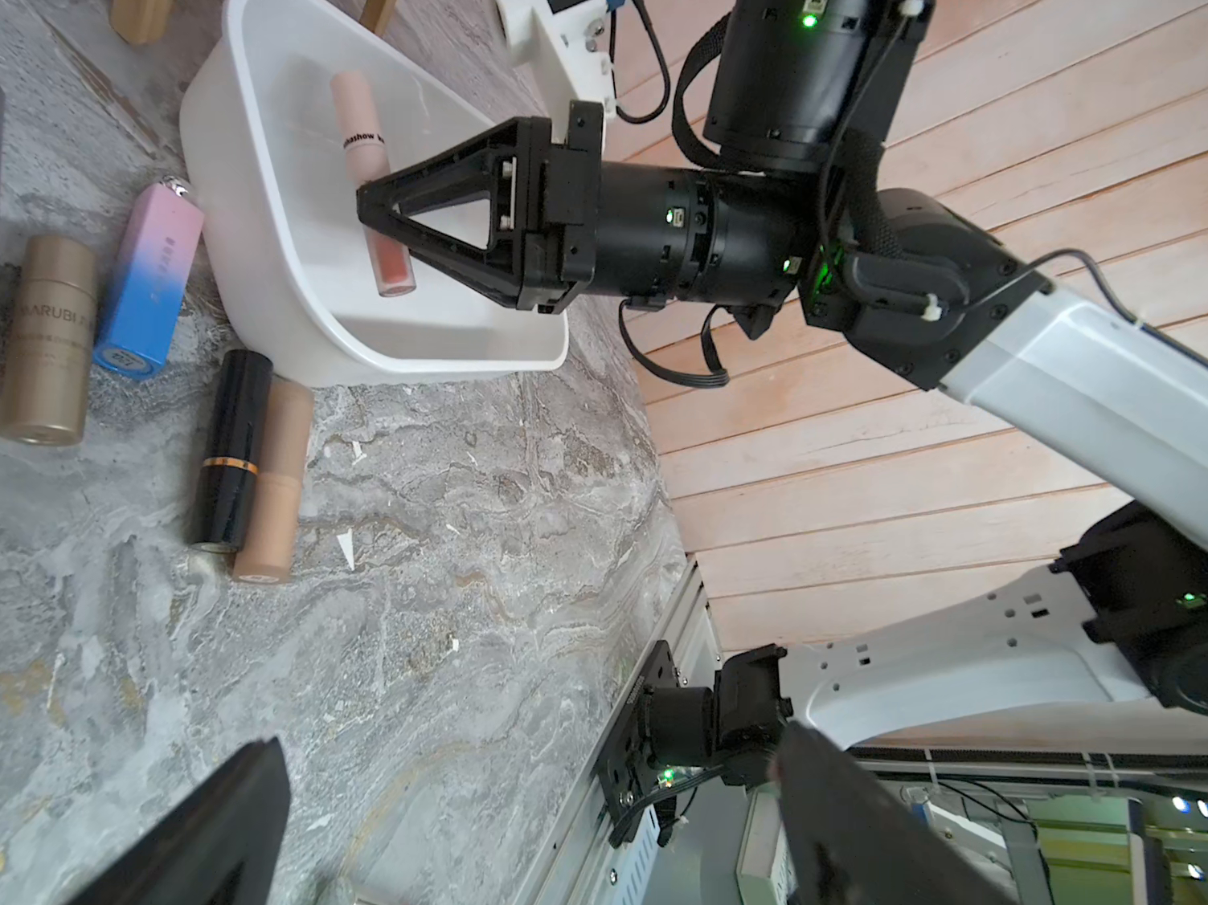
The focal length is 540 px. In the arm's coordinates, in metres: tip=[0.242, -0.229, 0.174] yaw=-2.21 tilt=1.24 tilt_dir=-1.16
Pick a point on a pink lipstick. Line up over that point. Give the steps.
Pink lipstick: pixel (360, 137)
Where the gripper would land: (121, 757)
Offset right in the image ≈ -0.009 m (measured parallel to the ground, though from here the point appears right of the landing spot)
Offset up in the image ≈ 0.223 m
Image right, in the arm's axes = (cos(yaw), sin(yaw)) = (cos(-2.21), sin(-2.21)) = (-0.597, -0.803)
Image up, in the arm's axes = (-sin(yaw), cos(yaw)) = (0.803, -0.597)
Move = offset right × image right + offset up × image up = -0.009 × (-0.597, -0.803) + 0.223 × (0.803, -0.597) = (0.184, -0.126) m
New position = tip + move = (0.242, -0.229) + (0.184, -0.126) = (0.426, -0.355) m
Length of the move = √(0.184² + (-0.126)²) = 0.223 m
Lined up before the move (within 0.02 m)? 0.223 ≥ 0.02, so no
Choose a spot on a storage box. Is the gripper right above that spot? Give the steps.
Storage box: pixel (273, 232)
Where the gripper would land: (121, 757)
Offset right in the image ≈ -0.029 m (measured parallel to the ground, though from here the point appears right of the landing spot)
Offset up in the image ≈ 0.156 m
Image right, in the arm's axes = (cos(yaw), sin(yaw)) = (cos(-2.21), sin(-2.21)) = (-0.597, -0.803)
Image up, in the arm's axes = (-sin(yaw), cos(yaw)) = (0.803, -0.597)
Move = offset right × image right + offset up × image up = -0.029 × (-0.597, -0.803) + 0.156 × (0.803, -0.597) = (0.143, -0.070) m
New position = tip + move = (0.242, -0.229) + (0.143, -0.070) = (0.385, -0.299) m
Length of the move = √(0.143² + (-0.070)²) = 0.159 m
Lined up (within 0.02 m)? 0.159 ≥ 0.02, so no
